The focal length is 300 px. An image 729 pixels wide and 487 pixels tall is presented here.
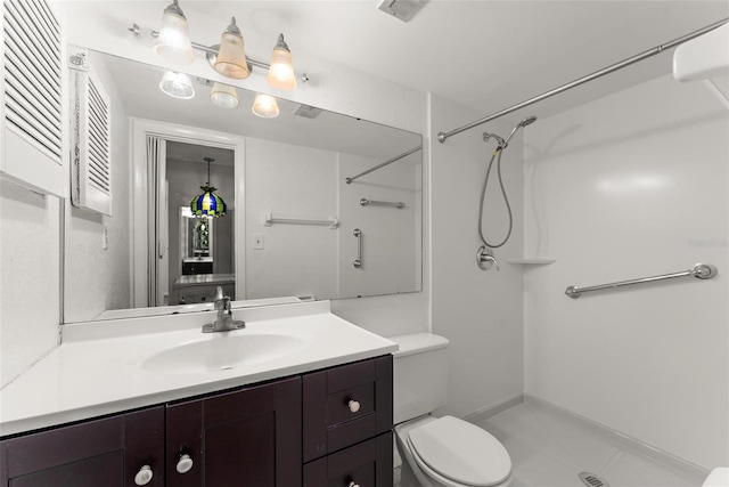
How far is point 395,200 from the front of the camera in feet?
5.77

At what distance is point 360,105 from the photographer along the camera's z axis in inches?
64.2

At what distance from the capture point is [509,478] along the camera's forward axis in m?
1.08

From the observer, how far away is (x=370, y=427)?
0.92 metres

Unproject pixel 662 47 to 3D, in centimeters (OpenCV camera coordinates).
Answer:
(103, -68, 104)

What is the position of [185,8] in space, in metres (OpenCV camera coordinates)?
(-0.71, -0.92, 1.19)

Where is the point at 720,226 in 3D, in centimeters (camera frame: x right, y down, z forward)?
(182, -9, 154)

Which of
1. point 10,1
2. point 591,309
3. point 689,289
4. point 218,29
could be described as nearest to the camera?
point 10,1

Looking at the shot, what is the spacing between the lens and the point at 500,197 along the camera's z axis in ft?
7.25

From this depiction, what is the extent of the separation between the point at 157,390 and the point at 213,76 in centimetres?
118

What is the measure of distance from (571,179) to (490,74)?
990 millimetres

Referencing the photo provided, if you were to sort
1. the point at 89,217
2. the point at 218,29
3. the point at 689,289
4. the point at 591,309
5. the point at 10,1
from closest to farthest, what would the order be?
the point at 10,1 < the point at 89,217 < the point at 218,29 < the point at 689,289 < the point at 591,309

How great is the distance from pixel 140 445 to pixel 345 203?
121 centimetres

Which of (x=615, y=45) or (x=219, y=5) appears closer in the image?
(x=219, y=5)

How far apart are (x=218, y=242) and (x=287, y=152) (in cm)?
52

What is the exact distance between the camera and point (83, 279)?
1.00 metres

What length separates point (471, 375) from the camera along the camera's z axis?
204 cm

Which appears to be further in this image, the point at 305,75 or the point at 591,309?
the point at 591,309

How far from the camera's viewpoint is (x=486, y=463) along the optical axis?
1.13 meters

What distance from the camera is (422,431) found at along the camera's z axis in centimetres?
134

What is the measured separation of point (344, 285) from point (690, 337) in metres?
1.89

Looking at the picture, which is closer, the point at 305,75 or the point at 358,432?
the point at 358,432

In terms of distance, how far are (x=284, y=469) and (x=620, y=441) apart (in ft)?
7.10
